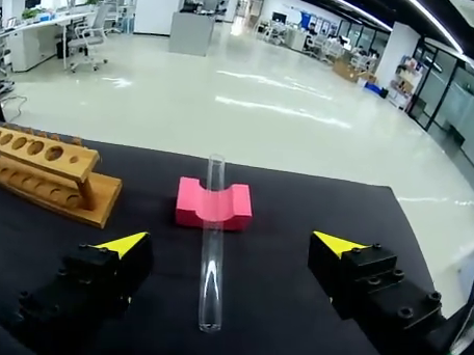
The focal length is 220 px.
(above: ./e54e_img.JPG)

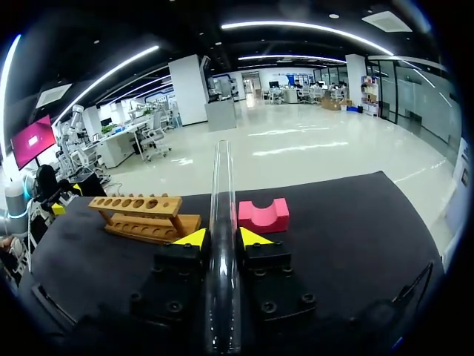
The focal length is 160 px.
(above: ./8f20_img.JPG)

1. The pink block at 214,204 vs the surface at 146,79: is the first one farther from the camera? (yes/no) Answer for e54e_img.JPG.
No.
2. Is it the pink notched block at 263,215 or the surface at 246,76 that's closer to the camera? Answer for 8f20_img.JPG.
The pink notched block at 263,215 sits closer.
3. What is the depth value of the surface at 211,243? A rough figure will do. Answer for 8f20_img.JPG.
I'd say 99 mm.
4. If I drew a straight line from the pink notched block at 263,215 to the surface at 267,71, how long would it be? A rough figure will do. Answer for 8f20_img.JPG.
About 6641 mm, straight-line.
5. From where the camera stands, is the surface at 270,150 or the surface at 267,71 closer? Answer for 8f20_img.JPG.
Closer: the surface at 270,150
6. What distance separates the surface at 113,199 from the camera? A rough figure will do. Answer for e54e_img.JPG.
I'd say 225 mm.
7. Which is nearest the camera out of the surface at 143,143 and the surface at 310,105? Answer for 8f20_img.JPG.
the surface at 143,143
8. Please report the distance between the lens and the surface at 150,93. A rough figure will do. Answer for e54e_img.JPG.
About 2042 mm from the camera.
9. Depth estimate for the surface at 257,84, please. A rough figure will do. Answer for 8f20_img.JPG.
5477 mm or so.
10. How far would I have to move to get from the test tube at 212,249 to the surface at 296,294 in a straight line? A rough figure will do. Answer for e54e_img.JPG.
Close to 103 mm.
